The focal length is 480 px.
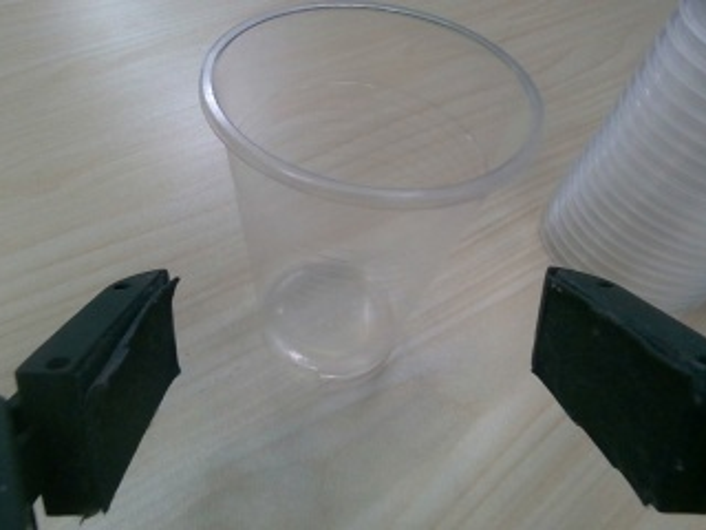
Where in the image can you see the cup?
(371, 199)

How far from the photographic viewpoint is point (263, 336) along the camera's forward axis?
165 millimetres

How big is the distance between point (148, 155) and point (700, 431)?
211mm

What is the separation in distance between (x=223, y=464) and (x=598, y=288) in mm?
109

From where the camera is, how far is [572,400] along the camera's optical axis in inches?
3.61

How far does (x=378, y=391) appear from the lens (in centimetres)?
16.0

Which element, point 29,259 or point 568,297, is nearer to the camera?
point 568,297

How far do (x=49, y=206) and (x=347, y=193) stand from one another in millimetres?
154

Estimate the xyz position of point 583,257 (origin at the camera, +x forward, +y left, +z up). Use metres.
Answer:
(0.191, -0.088, 0.003)

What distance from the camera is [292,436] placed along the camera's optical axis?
14.6cm

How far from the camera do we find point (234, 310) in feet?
0.556

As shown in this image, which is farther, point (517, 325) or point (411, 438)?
point (517, 325)

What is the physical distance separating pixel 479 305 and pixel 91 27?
266 millimetres

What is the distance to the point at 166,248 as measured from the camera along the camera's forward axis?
0.594 ft

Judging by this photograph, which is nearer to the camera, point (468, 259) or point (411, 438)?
point (411, 438)

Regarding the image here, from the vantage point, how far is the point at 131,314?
7.7cm

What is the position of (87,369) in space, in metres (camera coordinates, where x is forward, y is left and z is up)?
(0.062, 0.036, -0.014)

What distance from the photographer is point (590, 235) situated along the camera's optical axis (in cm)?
18.6
